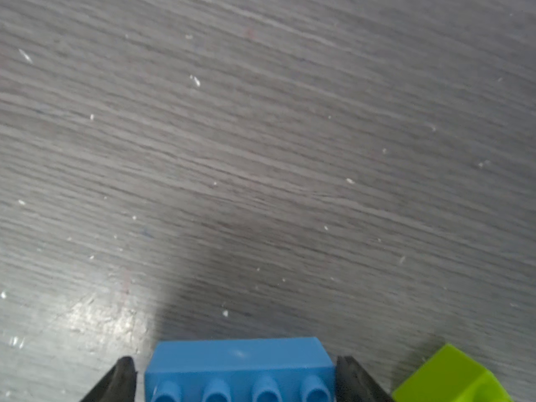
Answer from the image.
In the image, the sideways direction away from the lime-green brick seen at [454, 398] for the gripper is left.
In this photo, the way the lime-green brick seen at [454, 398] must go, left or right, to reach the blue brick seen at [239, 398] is left.
